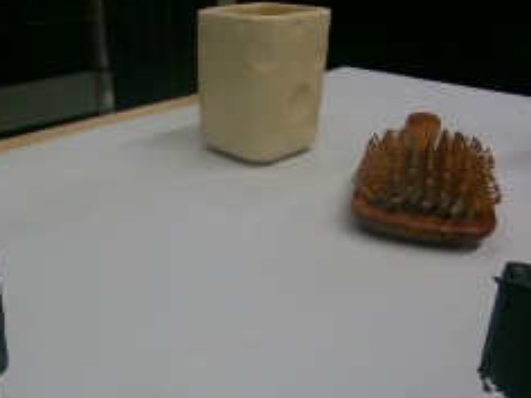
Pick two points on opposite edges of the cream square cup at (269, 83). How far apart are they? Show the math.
Physical size ≈ 9.9 cm
Edge pixels: (199, 83), (322, 83)
Apparent size = 322 - 199 = 123 px
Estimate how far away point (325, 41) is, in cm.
37.8
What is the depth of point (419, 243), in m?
0.290
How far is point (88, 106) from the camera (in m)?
1.918
